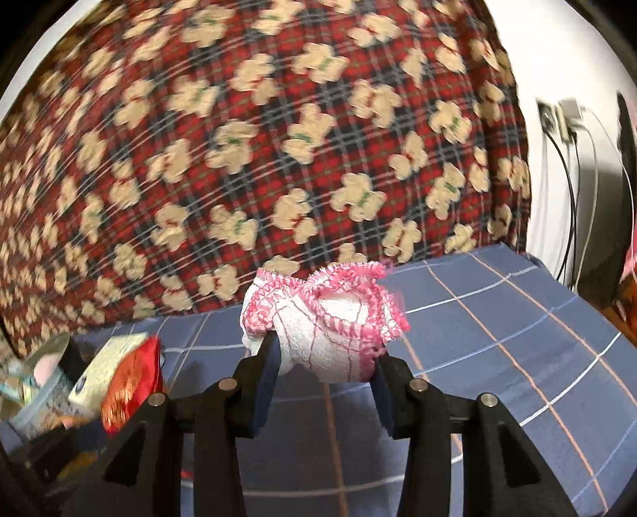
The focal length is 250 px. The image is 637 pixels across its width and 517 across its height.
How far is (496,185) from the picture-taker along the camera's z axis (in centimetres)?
33.1

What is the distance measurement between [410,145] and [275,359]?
12.96 inches

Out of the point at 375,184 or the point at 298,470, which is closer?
the point at 298,470

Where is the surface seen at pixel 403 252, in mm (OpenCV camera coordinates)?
(135, -11, 377)

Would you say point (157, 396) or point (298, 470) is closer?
point (157, 396)

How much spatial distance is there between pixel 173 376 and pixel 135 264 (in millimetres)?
208

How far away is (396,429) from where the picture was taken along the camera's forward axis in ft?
0.194

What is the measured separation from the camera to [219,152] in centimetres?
29.2

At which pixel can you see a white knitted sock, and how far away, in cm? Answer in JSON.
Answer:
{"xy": [318, 339], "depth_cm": 10.1}

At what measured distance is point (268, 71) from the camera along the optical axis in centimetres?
25.7

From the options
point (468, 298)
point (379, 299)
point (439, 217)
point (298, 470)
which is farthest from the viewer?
point (439, 217)

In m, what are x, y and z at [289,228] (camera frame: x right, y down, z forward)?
(-0.041, -0.044, 0.353)

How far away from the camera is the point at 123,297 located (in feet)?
1.147

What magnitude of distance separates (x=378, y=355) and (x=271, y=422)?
0.144 m

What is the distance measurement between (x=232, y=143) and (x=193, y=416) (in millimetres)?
318

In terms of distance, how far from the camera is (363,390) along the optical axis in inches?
7.48

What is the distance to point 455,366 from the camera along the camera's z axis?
0.185 metres

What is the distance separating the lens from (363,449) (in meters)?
0.137
